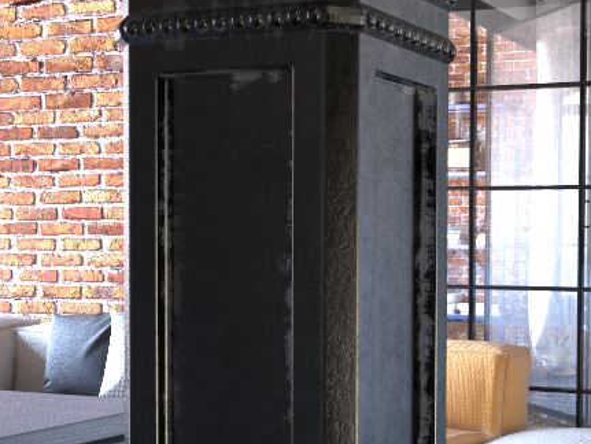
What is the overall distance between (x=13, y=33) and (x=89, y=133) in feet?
1.94

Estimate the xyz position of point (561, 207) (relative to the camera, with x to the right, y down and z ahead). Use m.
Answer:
(0.97, -0.06, 4.39)

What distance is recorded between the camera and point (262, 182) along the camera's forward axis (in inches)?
26.4

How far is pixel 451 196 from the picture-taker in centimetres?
461

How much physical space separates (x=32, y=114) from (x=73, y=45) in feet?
1.15

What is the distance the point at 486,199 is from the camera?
14.9ft

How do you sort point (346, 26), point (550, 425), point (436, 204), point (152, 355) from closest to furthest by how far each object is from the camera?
1. point (346, 26)
2. point (152, 355)
3. point (436, 204)
4. point (550, 425)

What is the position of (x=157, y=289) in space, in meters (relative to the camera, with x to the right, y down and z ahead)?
(-0.08, 0.04, 0.69)

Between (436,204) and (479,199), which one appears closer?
(436,204)

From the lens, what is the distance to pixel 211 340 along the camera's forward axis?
27.0 inches

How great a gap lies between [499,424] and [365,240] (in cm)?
340

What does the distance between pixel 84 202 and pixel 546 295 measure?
1.99 m

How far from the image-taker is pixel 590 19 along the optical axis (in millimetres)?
4355

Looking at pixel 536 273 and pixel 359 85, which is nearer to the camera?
pixel 359 85

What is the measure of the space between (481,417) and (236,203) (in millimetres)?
3380

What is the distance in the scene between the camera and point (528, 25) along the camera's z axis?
447 cm

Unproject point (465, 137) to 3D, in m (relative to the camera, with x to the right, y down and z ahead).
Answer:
(0.64, -0.32, 4.59)

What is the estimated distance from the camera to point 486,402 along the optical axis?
3.93 metres

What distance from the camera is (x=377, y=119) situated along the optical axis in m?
0.69

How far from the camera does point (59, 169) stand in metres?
5.27

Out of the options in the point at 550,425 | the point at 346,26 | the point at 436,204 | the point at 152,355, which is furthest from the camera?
the point at 550,425

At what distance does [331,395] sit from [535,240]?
3.90 metres

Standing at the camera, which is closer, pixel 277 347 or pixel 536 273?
pixel 277 347
